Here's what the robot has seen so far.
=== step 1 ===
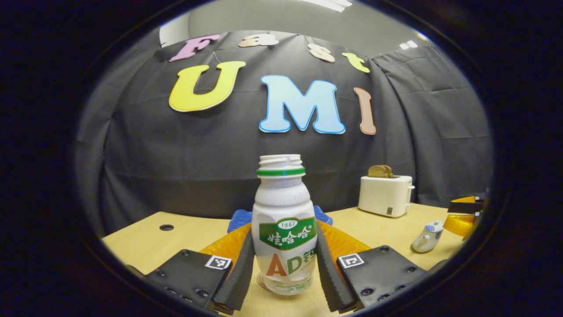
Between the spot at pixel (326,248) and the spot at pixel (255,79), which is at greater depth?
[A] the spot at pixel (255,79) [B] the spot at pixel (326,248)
[A] the spot at pixel (255,79)

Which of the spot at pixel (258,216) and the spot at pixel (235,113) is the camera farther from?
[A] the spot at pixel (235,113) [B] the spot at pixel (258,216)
[A] the spot at pixel (235,113)

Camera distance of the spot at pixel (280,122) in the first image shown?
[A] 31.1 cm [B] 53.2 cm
[B] 53.2 cm

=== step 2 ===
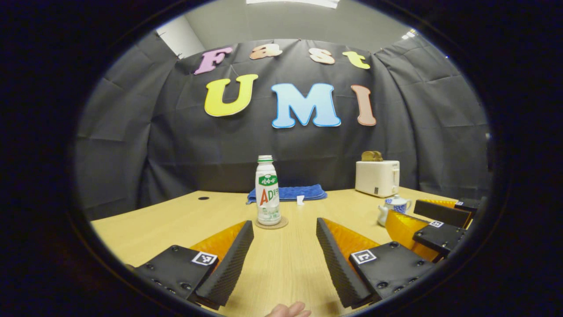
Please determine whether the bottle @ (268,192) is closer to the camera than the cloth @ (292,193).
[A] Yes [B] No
[A] Yes

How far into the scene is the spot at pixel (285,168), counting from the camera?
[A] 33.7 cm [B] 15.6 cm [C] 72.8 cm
[C] 72.8 cm

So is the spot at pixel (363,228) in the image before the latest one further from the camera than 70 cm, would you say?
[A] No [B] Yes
[A] No

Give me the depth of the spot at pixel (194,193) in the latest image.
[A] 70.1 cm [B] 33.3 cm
[A] 70.1 cm

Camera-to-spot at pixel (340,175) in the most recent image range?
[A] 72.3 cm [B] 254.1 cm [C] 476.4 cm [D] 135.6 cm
[A] 72.3 cm

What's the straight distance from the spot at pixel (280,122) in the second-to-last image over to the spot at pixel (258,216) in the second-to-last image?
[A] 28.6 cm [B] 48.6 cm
[B] 48.6 cm

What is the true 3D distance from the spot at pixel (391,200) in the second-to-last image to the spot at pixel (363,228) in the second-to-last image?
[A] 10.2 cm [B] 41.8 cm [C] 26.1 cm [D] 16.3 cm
[D] 16.3 cm

